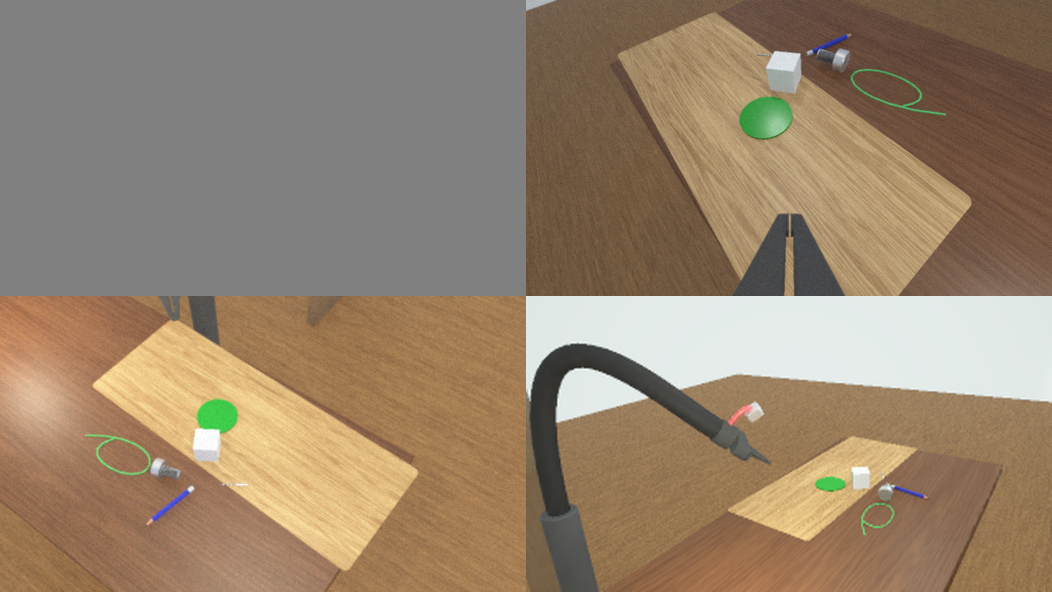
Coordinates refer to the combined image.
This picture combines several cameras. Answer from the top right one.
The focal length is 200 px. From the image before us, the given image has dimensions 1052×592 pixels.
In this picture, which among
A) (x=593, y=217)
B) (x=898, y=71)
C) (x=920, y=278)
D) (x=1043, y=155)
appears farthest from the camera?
(x=593, y=217)

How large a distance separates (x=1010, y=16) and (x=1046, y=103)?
2.39 metres

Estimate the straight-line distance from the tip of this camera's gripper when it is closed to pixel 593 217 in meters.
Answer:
1.48

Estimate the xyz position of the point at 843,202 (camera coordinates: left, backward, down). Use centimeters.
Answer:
(-6.8, -24.4, 6.7)

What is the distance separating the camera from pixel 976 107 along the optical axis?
11.88 inches

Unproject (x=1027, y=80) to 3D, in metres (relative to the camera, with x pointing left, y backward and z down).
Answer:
(-0.393, -0.321, -0.112)

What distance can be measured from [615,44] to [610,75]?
54.9cm

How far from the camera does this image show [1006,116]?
0.29 meters

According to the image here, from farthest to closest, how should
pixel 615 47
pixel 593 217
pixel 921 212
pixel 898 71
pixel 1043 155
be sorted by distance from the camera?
pixel 615 47 → pixel 593 217 → pixel 898 71 → pixel 1043 155 → pixel 921 212

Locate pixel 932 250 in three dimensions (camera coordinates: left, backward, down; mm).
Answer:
(-155, -209, 111)

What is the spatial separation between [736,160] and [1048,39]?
2585mm

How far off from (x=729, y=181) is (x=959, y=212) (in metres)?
0.29

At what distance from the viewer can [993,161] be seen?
0.26 metres

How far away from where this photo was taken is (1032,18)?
5.505 ft

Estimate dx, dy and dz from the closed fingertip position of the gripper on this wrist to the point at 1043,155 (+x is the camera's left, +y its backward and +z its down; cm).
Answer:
(-33.1, -12.5, -3.6)

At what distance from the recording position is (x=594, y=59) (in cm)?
191.1

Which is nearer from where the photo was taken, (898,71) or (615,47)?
(898,71)

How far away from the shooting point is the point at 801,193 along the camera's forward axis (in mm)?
254

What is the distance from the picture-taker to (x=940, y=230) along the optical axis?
8.64 inches

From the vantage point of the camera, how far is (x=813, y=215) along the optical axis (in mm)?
238

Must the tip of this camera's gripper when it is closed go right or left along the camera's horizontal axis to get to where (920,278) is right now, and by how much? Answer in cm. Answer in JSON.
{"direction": "right", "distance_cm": 13.4}

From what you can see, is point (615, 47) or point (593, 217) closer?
point (593, 217)

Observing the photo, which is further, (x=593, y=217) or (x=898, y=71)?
(x=593, y=217)

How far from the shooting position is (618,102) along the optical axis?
155.7cm

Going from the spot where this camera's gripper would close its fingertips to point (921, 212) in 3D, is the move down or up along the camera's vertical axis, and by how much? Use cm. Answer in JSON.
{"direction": "down", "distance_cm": 3.1}

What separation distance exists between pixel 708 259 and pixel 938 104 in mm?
1057
